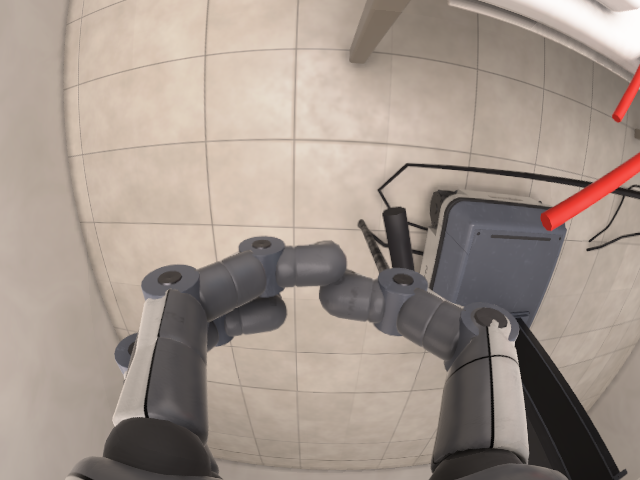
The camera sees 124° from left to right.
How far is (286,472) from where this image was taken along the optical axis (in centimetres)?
179.4

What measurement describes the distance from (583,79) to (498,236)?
844mm

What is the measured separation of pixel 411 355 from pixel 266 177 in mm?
1010

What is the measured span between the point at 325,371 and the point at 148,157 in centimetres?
119.8

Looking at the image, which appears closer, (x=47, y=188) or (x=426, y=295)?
(x=426, y=295)

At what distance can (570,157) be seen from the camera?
0.867 metres

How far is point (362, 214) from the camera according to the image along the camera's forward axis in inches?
39.40

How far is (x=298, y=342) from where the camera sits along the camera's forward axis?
1243 millimetres

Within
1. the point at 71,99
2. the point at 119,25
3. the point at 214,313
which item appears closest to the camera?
the point at 214,313

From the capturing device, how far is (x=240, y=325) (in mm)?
105

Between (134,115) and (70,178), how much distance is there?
460 millimetres

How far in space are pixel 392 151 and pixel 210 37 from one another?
2.342 ft

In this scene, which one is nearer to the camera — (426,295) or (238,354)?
(426,295)

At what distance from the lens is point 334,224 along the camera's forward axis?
1018mm

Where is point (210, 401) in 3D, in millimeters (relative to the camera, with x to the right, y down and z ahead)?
(-641, 945, 1477)

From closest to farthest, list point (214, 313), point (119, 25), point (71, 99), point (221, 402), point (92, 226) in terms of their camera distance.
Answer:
point (214, 313) → point (119, 25) → point (71, 99) → point (92, 226) → point (221, 402)

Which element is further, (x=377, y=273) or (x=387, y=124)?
(x=377, y=273)

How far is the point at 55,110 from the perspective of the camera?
30.78 inches

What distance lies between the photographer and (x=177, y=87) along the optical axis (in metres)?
0.830

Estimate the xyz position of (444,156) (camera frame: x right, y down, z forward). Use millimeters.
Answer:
(417, -280, 908)

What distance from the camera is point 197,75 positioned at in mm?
816

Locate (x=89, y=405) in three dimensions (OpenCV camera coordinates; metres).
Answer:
(-1.125, 0.807, 0.976)

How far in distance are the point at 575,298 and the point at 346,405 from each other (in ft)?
4.527
